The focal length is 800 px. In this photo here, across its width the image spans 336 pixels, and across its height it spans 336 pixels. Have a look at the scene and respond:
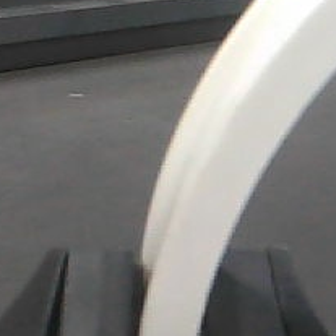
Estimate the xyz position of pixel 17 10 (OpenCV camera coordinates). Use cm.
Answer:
(-23.4, -24.3, 122.2)

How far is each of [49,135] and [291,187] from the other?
27.4 cm

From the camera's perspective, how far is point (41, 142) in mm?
880

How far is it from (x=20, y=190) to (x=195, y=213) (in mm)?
708

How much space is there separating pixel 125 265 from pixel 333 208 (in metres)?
0.694

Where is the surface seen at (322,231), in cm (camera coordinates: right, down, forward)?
(14.0, 5.7, 74.7)

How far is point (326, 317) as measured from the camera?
63.8 centimetres

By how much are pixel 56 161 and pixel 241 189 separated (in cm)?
75.8

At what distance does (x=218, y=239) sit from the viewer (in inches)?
3.78

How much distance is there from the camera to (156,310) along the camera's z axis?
0.097 metres

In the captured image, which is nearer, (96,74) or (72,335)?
(72,335)

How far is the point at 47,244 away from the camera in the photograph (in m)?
0.708

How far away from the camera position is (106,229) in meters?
0.731

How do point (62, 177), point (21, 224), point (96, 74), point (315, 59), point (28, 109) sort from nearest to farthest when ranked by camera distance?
point (315, 59) < point (21, 224) < point (62, 177) < point (28, 109) < point (96, 74)

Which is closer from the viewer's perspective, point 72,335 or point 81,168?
point 72,335

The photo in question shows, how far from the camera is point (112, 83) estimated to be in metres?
1.037

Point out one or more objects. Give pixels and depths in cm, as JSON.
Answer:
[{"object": "low dark rail", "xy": [59, 26], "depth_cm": 108.6}]

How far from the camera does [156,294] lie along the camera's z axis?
9.7cm
